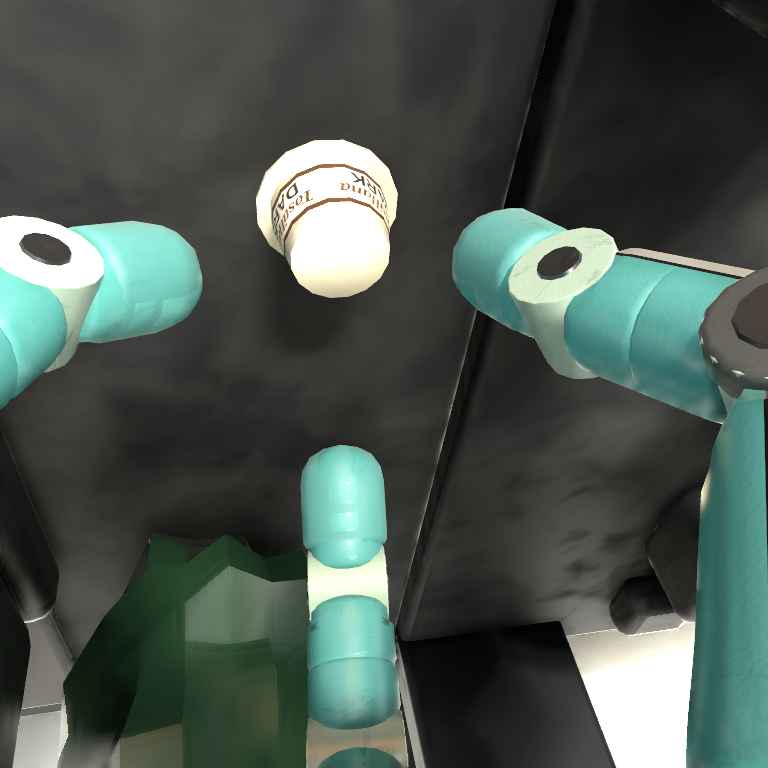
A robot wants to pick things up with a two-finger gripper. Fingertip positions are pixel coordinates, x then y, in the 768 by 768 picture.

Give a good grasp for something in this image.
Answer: [[233, 238], [423, 190]]

